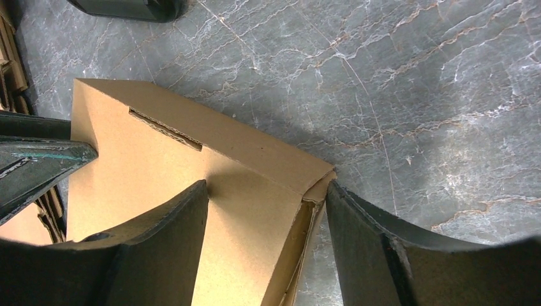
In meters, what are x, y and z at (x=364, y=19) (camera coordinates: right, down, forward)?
(0.054, -0.076, 0.155)

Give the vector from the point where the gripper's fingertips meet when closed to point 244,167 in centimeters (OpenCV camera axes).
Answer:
(-1.0, -1.0, -1.3)

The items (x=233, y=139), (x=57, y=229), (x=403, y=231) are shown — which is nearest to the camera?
(x=403, y=231)

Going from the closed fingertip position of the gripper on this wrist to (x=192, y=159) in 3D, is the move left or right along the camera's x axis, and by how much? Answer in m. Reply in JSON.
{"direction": "left", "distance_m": 0.041}

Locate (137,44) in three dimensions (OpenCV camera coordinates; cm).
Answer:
(-11.5, -9.6, 24.0)

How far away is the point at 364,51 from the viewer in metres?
0.158

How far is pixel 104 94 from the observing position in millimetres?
177

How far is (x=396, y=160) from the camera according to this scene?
0.160 metres

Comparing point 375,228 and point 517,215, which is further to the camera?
point 517,215

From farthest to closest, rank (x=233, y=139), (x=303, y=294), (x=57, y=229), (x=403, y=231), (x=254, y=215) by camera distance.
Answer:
(x=57, y=229)
(x=303, y=294)
(x=233, y=139)
(x=254, y=215)
(x=403, y=231)

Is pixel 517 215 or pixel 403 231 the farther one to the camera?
pixel 517 215

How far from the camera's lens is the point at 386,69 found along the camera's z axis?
0.506 feet

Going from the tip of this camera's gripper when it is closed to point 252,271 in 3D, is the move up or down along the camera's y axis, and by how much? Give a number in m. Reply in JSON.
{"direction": "down", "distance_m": 0.045}

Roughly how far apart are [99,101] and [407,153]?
19.6cm

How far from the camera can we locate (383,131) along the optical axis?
0.161 meters

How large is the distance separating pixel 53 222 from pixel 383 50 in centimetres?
41.4

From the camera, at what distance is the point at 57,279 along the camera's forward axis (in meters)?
0.047

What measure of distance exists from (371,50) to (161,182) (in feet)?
0.476

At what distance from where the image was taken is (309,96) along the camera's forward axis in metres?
0.177

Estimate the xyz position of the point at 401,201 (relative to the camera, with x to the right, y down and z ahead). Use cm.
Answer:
(7.9, 2.8, 16.3)

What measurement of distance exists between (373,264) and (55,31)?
1.225ft

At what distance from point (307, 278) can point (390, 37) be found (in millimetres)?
168

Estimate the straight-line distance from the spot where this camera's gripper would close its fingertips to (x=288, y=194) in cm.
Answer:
2.5

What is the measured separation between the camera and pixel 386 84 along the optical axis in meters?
0.155

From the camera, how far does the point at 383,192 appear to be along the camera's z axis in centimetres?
16.7

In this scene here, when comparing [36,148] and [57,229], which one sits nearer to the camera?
[36,148]

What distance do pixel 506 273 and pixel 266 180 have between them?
0.324 ft
